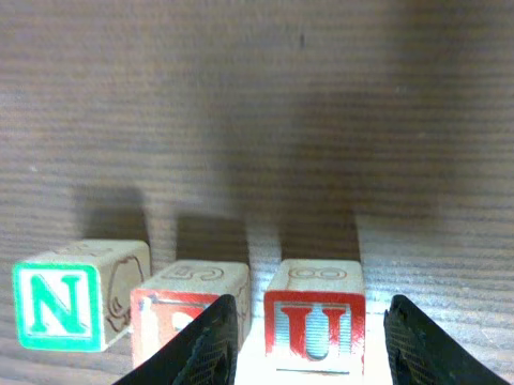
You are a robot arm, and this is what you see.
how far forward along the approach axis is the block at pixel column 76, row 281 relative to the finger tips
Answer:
1.3 cm
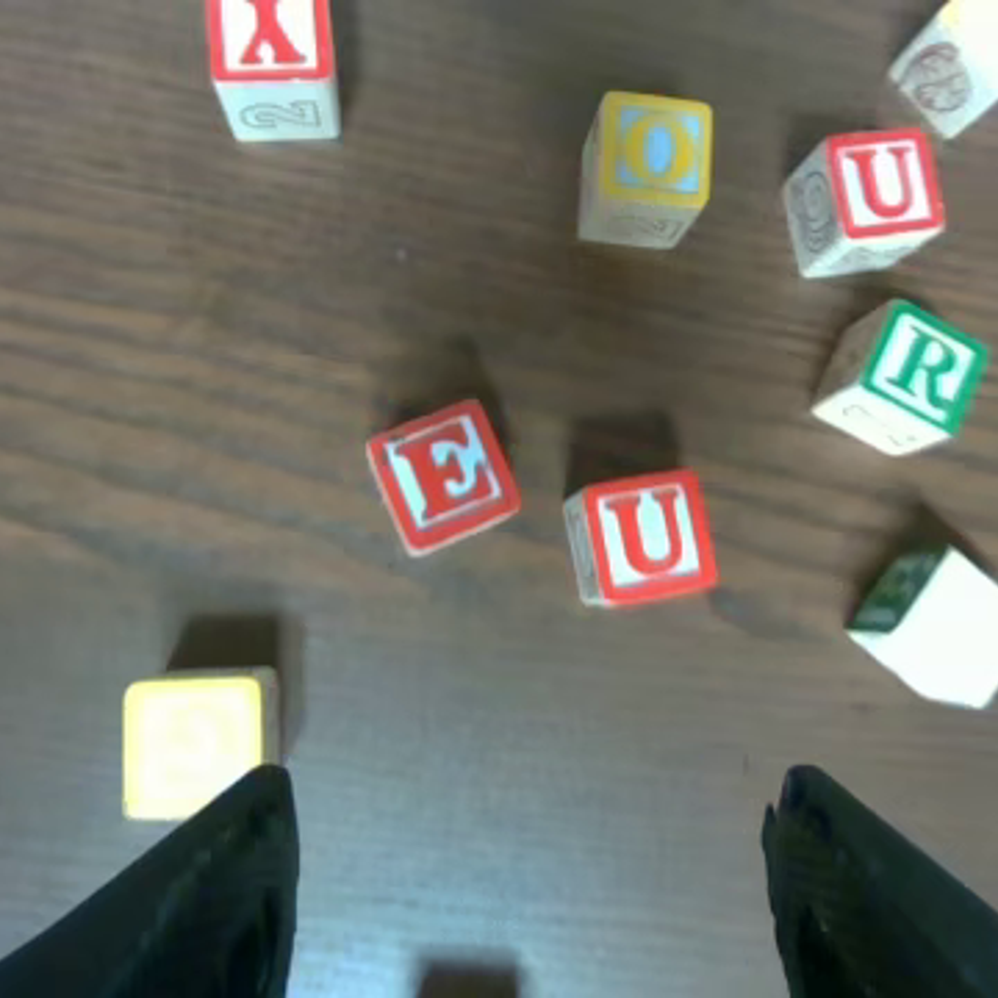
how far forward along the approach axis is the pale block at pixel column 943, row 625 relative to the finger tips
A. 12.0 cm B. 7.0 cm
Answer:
A
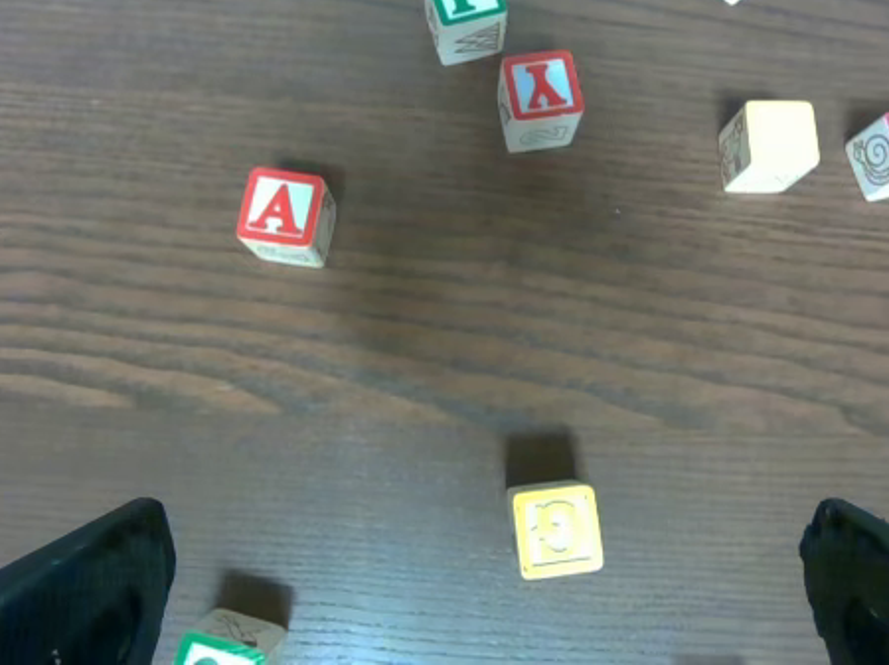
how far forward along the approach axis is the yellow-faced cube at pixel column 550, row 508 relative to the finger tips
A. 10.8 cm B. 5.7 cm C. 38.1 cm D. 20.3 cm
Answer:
A
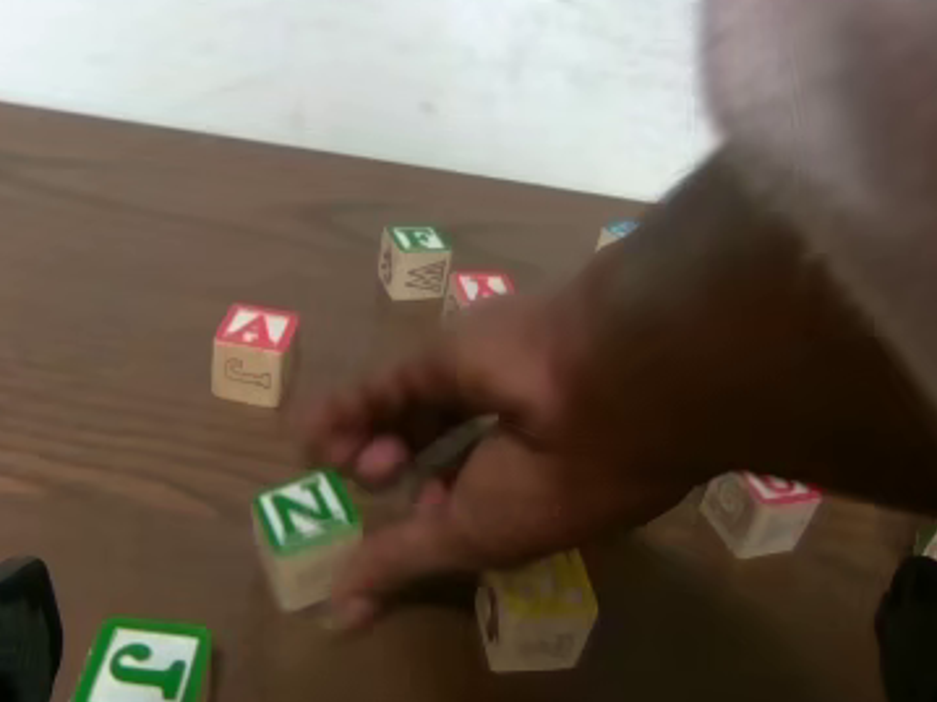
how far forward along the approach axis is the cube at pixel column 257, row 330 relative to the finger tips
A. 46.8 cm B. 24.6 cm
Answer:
B
